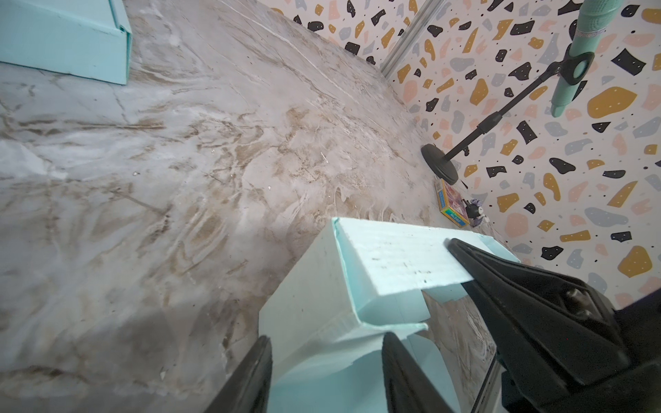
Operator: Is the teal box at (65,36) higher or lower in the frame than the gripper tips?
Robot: Higher.
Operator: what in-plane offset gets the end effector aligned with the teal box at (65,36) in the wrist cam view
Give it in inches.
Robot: Left 6.9 inches, up 4.7 inches.
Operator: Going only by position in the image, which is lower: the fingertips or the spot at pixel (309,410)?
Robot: The spot at pixel (309,410).
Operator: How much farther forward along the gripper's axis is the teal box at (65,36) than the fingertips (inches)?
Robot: 5.4 inches.
